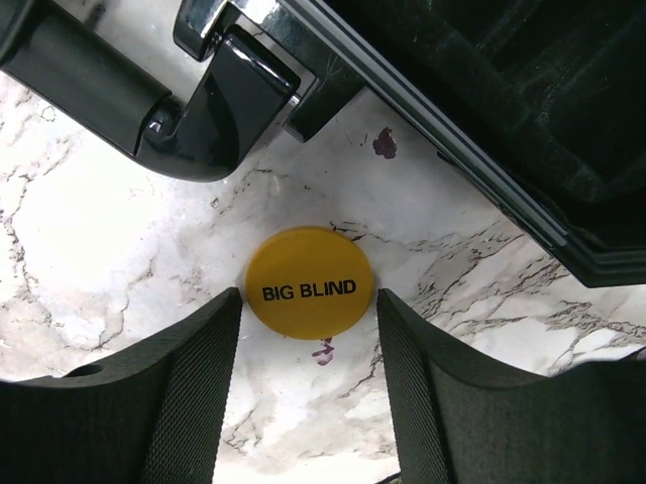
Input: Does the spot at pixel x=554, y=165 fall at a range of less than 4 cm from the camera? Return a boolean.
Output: false
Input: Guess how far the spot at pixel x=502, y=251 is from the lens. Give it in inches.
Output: 5.7 in, roughly.
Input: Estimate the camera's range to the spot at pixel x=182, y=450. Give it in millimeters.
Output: 88 mm.
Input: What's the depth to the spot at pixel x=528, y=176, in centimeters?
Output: It's about 8.7 cm away.
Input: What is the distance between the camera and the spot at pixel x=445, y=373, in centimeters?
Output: About 7.1 cm.
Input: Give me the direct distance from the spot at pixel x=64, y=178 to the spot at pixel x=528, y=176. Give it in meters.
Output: Estimated: 0.139 m.
